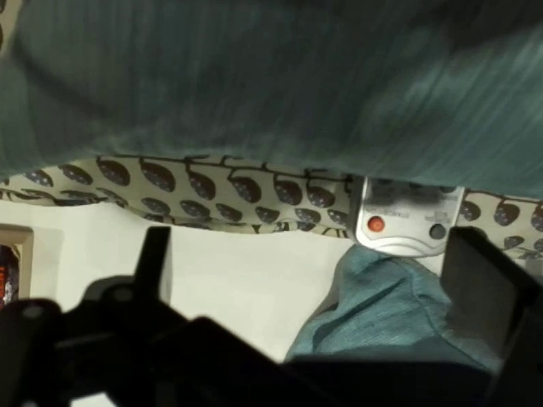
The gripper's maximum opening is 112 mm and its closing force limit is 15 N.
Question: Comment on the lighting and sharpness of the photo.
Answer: The lighting is dim and uneven, and the image looks somewhat soft, with the gripper in dark shadow.

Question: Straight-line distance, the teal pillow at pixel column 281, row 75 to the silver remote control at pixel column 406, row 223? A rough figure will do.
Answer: 5 in

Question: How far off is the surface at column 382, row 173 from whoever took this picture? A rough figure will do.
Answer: 6 in

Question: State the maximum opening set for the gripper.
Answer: The gripper's maximum opening is 112 mm.

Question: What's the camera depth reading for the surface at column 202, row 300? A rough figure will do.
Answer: 15 in

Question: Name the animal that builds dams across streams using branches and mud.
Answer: The beaver

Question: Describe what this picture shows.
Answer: Dark gripper fingers are in front of a pale surface with teal fabric, a cream cloth with a brown leaf-like pattern, and a silver remote control with a red-orange button.

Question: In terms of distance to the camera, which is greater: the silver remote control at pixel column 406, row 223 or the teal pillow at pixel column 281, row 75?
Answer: the silver remote control

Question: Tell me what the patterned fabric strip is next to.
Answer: The patterned fabric strip is next to a large expanse of teal fabric.

